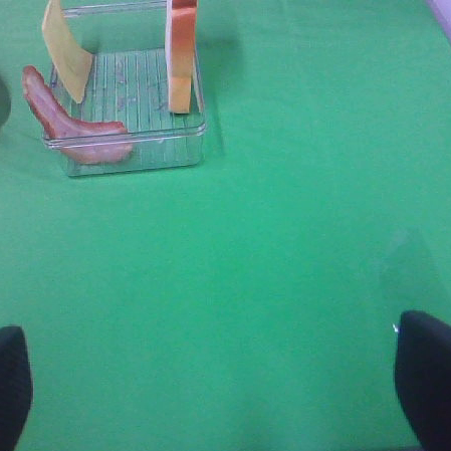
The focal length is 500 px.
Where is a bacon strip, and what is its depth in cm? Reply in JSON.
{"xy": [58, 125], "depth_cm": 41.8}
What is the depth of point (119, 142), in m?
0.416
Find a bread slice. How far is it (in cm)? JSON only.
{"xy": [181, 74], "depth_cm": 44.4}
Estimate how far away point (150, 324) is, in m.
0.357
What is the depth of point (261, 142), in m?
0.458
